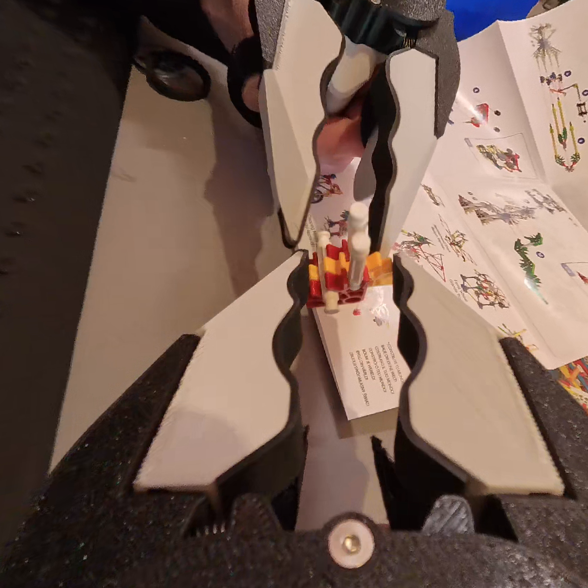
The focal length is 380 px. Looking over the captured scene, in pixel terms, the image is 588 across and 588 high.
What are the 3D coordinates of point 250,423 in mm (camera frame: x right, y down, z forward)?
(-7, 24, 74)

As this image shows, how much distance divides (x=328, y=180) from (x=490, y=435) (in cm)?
23.9

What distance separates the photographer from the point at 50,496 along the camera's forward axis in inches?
2.66

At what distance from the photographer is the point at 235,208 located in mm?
264

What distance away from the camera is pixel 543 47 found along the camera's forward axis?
0.379 m

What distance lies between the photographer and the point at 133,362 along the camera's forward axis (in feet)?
0.650

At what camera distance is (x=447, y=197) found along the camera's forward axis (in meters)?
0.308

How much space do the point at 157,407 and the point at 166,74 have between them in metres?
0.313

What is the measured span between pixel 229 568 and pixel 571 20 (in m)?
0.550

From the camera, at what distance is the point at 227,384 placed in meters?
0.084

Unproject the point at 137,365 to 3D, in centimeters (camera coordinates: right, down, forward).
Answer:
(-7.2, 3.4, 19.8)

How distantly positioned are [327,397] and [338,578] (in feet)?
0.514

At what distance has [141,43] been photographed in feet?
1.116

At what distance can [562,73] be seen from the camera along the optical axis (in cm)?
37.0

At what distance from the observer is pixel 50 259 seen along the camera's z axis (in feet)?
0.664

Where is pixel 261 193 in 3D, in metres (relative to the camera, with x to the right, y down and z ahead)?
(-0.019, -0.071, 0.277)

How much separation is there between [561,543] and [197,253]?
0.719 ft
